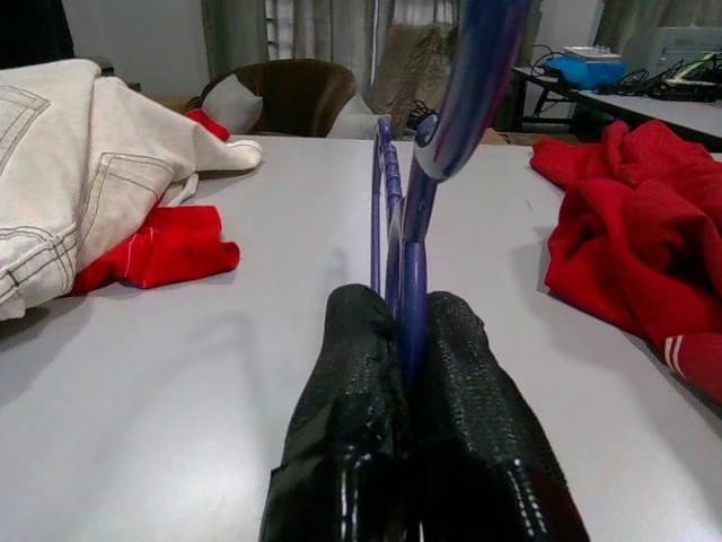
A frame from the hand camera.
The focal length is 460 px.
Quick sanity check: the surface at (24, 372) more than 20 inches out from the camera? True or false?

False

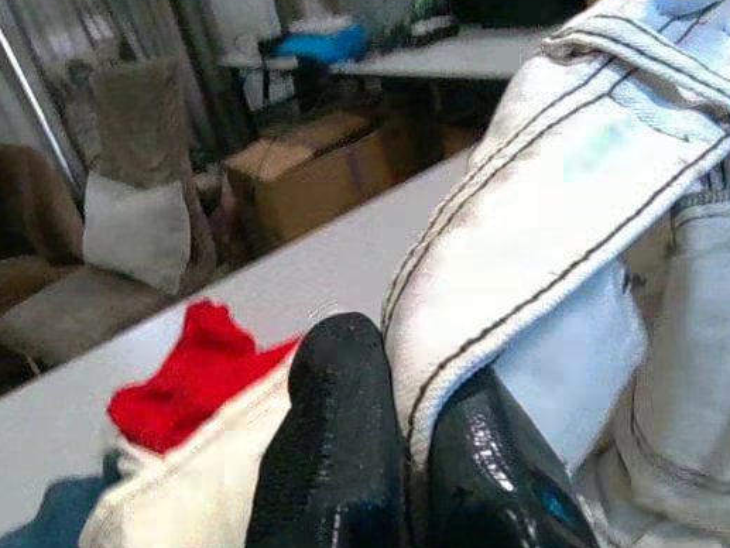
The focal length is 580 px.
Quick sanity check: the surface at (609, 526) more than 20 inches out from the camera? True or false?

False

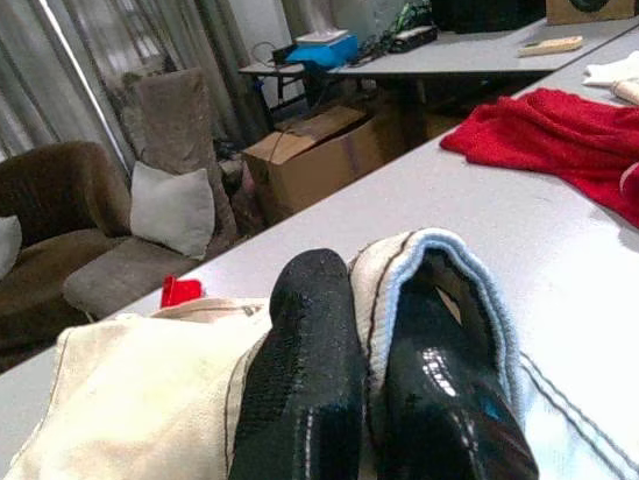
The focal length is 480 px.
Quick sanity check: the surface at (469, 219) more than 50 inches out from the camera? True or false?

False

